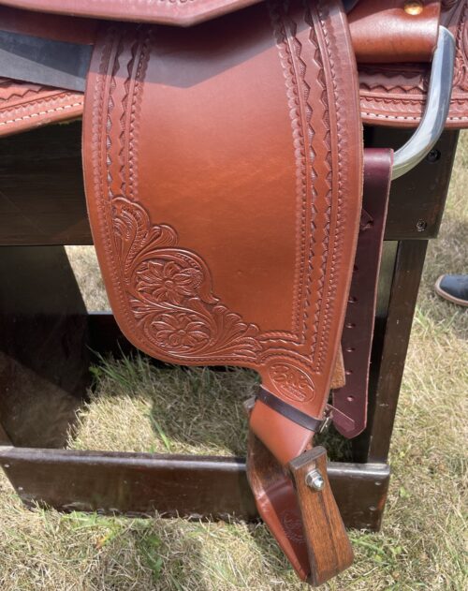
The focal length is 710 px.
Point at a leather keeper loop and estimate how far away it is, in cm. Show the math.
Position in the image: (289, 411)
Endpoints: (257, 393), (320, 428)
Size in pixels = √((320 - 257)² + (428 - 393)²) = 72 px
Physical size ≈ 6.5 cm
Distance = focal length · physical size / size in pixels = 710 · 6.5 / 72 = 64.1 cm
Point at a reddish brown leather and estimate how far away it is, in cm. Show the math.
Position in the image: (363, 295)
Endpoints: (346, 435), (377, 149)
Size in pixels = √((377 - 346)² + (435 - 149)²) = 288 px
Physical size ≈ 26.9 cm
Distance = focal length · physical size / size in pixels = 710 · 26.9 / 288 = 66.3 cm
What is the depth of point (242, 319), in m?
0.643
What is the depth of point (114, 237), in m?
0.615
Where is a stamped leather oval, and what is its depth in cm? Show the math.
Position in the image: (292, 381)
Endpoints: (271, 365), (313, 397)
Size in pixels = √((313 - 271)² + (397 - 365)²) = 53 px
Physical size ≈ 4.7 cm
Distance = focal length · physical size / size in pixels = 710 · 4.7 / 53 = 63.0 cm
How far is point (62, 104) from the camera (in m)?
0.601
